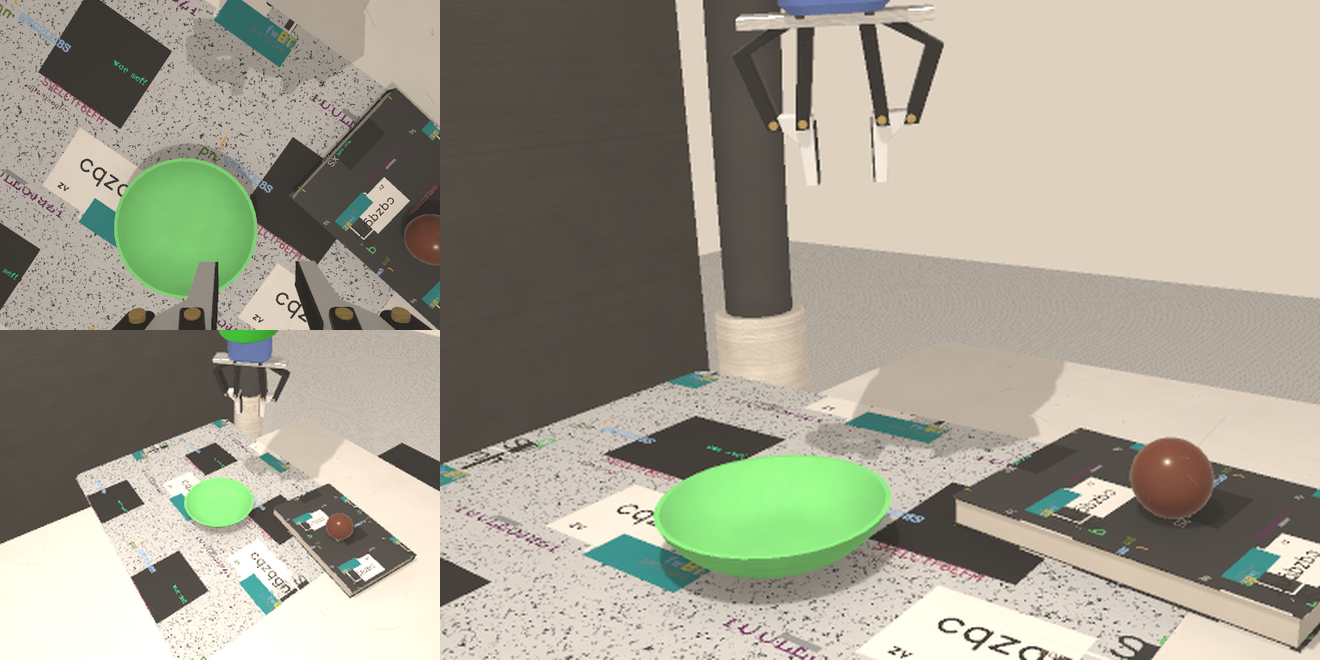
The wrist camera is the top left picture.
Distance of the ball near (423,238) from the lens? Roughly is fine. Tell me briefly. Measured from the camera, the ball near (423,238) is 27 cm away.
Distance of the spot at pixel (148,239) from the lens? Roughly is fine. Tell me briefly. Measured from the camera, the spot at pixel (148,239) is 32 cm away.
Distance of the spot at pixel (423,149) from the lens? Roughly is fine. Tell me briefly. Measured from the camera, the spot at pixel (423,149) is 30 cm away.
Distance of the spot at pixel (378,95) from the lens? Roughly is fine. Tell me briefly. Measured from the camera, the spot at pixel (378,95) is 31 cm away.
